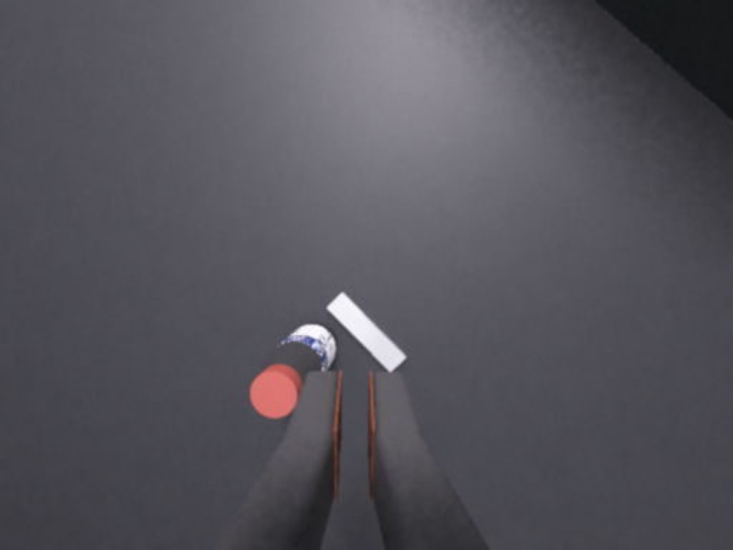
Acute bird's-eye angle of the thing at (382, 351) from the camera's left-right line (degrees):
45
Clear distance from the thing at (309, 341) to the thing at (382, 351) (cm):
1.3
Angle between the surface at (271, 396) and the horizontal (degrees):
0
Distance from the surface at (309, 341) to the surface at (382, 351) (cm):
8.2
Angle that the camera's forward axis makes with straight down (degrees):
6
